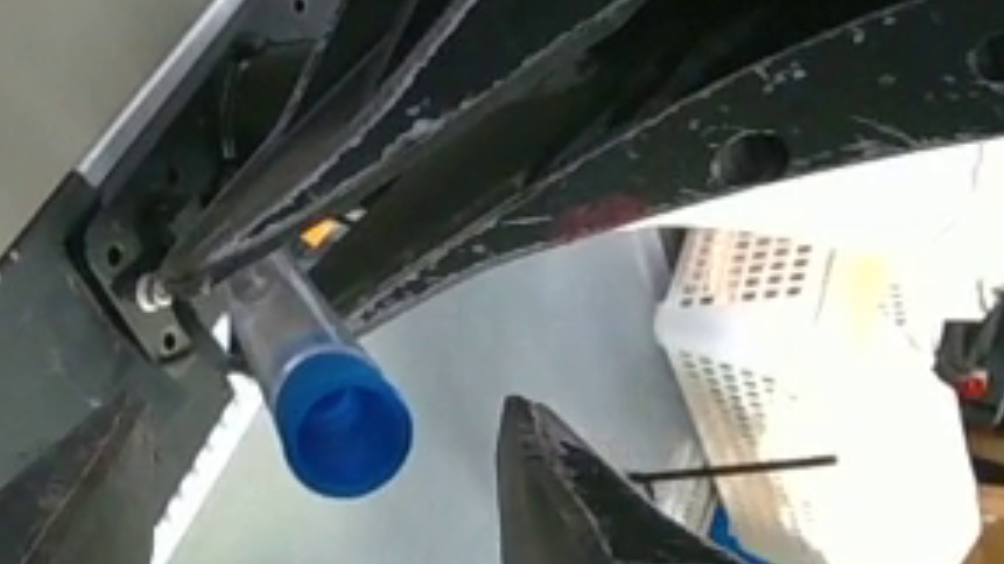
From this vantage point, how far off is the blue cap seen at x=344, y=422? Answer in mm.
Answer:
That's 137 mm.
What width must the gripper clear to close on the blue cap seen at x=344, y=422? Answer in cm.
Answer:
My estimate is 1.3 cm.
